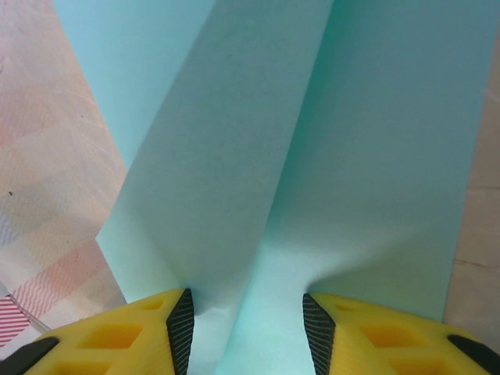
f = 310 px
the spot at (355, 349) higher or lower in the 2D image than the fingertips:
lower
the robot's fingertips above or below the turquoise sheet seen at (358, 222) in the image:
below
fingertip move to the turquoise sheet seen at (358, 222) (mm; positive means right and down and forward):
(23, -36, -10)
